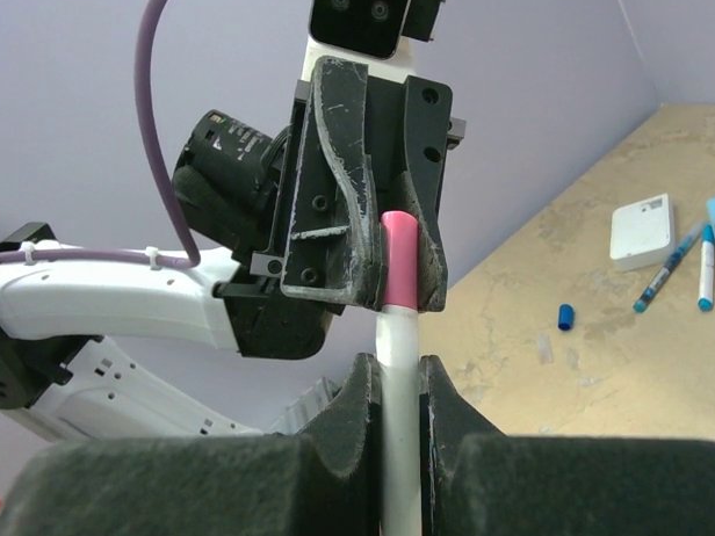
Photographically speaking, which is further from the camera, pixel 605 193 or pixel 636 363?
pixel 605 193

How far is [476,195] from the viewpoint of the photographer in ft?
2.575

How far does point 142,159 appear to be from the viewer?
0.672m

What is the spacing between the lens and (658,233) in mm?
554

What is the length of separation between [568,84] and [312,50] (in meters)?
0.659

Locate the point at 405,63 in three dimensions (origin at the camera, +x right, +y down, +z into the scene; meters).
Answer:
(0.023, -0.097, 0.239)

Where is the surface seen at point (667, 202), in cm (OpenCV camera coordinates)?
(38.0, -8.1, 58.1)

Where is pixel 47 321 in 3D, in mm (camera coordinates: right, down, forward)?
(-224, 39, 387)

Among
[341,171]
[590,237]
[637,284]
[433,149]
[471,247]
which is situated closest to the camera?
[341,171]

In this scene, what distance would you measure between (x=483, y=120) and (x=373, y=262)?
67.8 centimetres

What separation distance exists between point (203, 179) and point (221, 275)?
0.077 metres

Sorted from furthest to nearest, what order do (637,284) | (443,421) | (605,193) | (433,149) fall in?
(605,193) → (637,284) → (433,149) → (443,421)

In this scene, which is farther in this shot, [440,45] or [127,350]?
[127,350]

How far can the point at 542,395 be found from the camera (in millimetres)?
529

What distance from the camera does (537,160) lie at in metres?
0.789

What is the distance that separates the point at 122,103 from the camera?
65.0 cm

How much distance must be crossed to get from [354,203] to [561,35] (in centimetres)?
73.4

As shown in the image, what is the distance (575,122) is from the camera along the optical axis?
784mm

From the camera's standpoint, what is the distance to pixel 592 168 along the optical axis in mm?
783

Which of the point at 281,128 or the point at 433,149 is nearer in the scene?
the point at 433,149

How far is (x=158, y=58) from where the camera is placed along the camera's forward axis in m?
0.641

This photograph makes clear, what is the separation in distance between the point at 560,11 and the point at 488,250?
37.7cm
